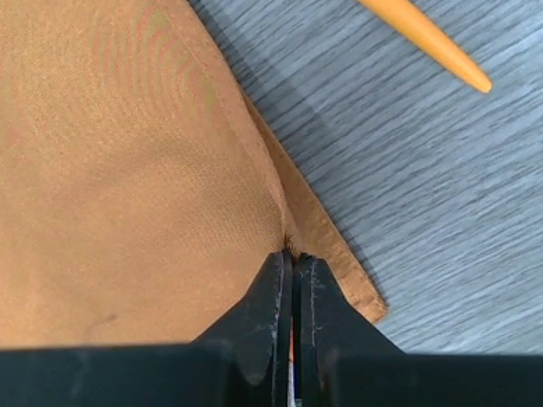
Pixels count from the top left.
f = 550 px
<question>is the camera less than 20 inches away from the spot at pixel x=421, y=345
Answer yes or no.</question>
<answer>Yes</answer>
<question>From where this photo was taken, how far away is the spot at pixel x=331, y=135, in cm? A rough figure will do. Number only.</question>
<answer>15</answer>
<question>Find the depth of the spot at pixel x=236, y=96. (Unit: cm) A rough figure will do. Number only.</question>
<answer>15</answer>
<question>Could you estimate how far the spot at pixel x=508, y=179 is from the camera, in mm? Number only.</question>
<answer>143</answer>
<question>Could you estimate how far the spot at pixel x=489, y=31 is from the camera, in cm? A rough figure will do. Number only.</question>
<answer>13</answer>
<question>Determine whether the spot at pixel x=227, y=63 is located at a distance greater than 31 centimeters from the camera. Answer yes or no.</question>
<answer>No</answer>
